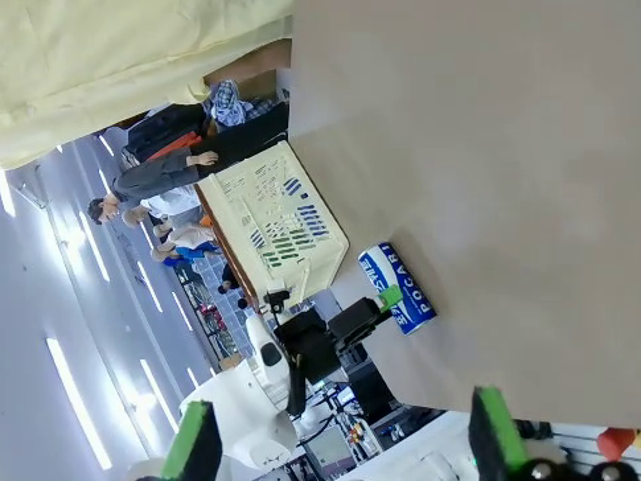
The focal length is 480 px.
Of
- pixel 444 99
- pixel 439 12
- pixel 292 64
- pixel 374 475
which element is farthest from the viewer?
pixel 374 475

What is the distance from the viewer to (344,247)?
90.6 centimetres

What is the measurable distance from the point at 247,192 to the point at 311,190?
122 millimetres

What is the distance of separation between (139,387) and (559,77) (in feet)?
18.522

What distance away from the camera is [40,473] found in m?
2.346

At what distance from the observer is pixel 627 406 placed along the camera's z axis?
0.336m

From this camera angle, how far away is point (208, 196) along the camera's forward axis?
34.67 inches

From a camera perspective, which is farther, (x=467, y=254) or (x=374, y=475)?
(x=374, y=475)

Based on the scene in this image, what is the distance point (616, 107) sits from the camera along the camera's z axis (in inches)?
9.38

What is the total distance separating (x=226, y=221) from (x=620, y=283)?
694 mm

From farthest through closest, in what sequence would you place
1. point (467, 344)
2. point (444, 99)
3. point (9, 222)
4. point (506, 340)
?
1. point (9, 222)
2. point (467, 344)
3. point (506, 340)
4. point (444, 99)

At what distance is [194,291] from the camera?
6.969 m

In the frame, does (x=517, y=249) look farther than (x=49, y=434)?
No

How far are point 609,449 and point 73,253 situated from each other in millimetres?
5479

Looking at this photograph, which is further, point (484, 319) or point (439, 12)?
point (484, 319)

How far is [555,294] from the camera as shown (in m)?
0.382

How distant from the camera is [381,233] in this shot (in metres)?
0.724

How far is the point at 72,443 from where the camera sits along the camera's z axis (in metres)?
2.959

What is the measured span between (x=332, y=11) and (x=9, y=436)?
2914 mm

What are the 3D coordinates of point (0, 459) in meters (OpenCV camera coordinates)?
(-1.777, 1.215, 2.031)

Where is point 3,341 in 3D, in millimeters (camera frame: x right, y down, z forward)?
(-2142, 676, 2674)

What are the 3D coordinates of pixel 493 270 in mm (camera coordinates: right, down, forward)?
(178, 30, 468)

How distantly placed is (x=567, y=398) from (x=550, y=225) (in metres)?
0.201
